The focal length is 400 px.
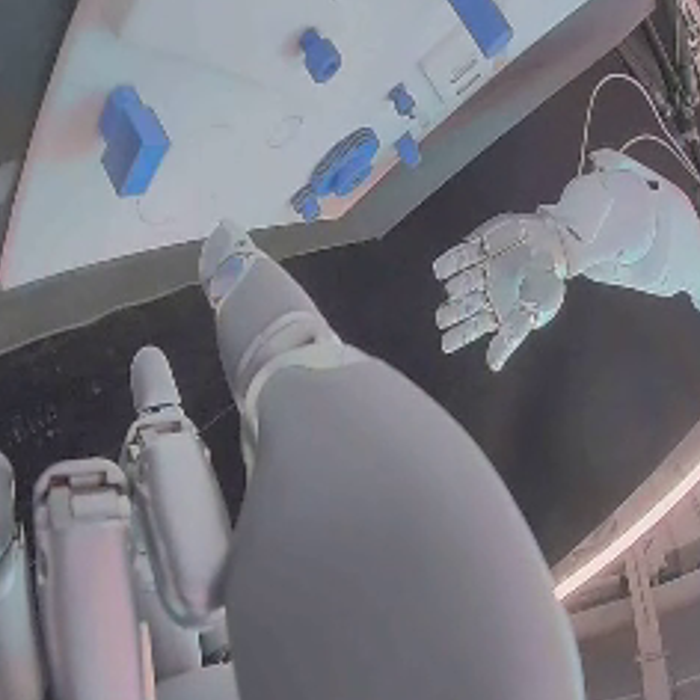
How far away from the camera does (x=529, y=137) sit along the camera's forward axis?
0.80 m

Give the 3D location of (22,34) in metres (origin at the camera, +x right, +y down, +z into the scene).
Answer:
(-0.081, -0.073, 0.072)

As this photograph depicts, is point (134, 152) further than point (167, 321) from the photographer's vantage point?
No

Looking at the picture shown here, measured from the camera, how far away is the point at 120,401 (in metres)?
0.71

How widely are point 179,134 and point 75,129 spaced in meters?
0.05

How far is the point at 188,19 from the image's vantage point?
0.314ft

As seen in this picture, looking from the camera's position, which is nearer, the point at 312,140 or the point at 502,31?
the point at 502,31

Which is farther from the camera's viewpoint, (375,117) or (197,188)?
(375,117)

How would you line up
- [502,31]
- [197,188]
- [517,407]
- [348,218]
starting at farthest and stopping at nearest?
[517,407], [348,218], [197,188], [502,31]

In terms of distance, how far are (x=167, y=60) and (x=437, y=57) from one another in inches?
7.70

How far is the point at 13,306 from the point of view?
159 millimetres

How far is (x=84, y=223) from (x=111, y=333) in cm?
67.4

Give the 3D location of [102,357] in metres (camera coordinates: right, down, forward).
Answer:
(-0.488, 0.000, 0.695)

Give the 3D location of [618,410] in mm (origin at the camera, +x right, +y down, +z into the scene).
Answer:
(911, 131, 1208)

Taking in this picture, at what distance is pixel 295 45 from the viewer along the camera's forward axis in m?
0.14

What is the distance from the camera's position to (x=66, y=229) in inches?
5.71

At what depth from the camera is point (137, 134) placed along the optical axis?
107 millimetres

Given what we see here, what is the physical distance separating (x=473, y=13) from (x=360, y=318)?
3.007ft

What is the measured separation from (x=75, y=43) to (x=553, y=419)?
1.38 meters

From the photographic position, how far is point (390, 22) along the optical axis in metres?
0.17

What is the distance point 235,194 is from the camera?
0.25 metres

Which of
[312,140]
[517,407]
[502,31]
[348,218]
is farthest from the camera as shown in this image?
[517,407]
